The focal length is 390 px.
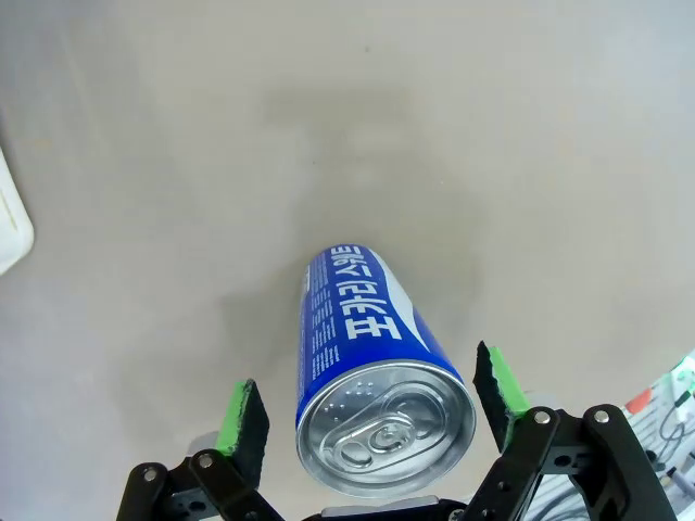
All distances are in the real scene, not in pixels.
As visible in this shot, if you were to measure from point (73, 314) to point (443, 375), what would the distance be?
0.243m

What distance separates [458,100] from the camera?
20.5cm

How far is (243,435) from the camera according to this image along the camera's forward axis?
0.108m

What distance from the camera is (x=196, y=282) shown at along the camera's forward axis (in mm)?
221

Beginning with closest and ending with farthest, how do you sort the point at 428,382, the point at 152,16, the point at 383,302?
the point at 428,382
the point at 383,302
the point at 152,16

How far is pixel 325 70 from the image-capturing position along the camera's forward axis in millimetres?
193

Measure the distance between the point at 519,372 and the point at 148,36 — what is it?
0.331 metres

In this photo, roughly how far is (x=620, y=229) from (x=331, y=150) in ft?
0.701

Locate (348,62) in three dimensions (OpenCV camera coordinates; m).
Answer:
(-0.004, -0.118, 0.193)

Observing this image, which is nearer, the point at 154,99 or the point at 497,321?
the point at 154,99

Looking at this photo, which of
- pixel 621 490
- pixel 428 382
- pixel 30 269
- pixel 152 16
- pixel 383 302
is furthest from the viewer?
pixel 30 269

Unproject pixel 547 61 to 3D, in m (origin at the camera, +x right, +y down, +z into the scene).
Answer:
(0.122, -0.138, 0.202)

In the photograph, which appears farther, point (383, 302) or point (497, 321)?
point (497, 321)

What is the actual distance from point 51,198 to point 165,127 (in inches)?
3.63

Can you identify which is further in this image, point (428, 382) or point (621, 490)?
point (428, 382)

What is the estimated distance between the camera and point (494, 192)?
224mm

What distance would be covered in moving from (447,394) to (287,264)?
14.3 cm

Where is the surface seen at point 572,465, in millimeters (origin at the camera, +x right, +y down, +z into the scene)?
(62, 53, 91)

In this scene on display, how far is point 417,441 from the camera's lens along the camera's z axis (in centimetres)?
10.9

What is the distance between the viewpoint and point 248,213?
212mm

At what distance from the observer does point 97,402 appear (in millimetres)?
238

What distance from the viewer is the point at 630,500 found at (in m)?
0.062

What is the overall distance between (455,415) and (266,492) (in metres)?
0.235
